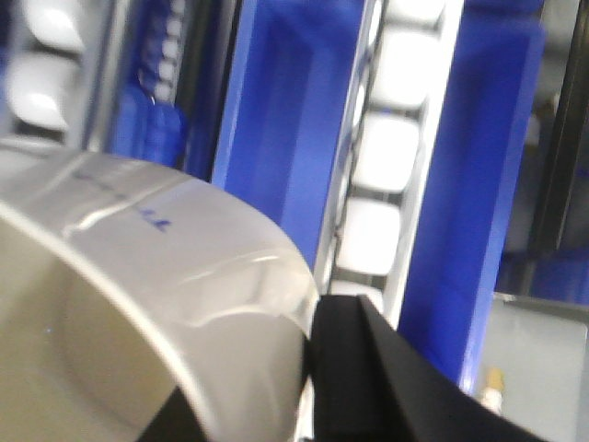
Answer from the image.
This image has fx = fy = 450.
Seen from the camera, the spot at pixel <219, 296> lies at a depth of 8.7cm.
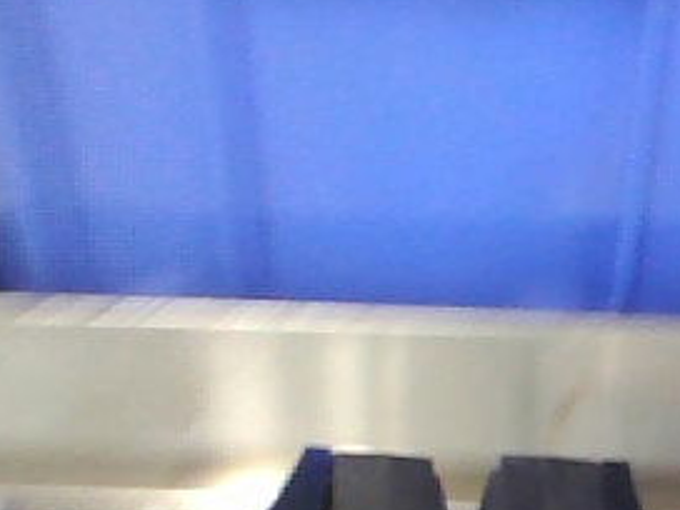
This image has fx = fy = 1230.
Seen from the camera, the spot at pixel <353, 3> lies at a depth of 38.4cm.
